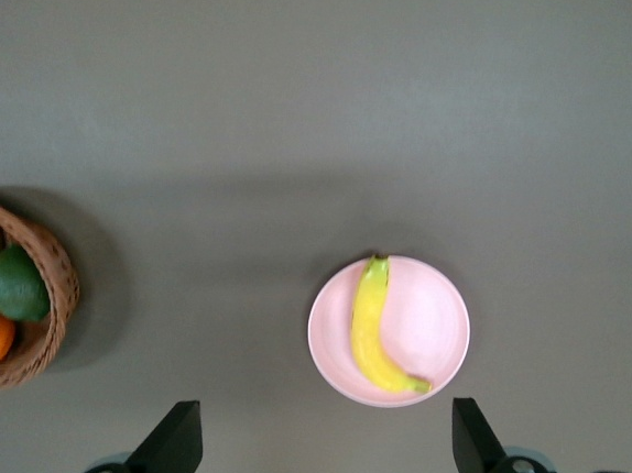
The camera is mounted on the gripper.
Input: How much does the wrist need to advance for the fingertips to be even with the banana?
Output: 34.2 centimetres
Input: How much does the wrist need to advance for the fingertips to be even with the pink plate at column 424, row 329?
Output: 35.9 centimetres
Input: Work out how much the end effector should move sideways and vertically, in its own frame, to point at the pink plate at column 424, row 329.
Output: right by 10.1 centimetres / down by 8.0 centimetres
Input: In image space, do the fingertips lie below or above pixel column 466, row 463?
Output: above
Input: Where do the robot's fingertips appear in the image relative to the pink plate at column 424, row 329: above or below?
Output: below
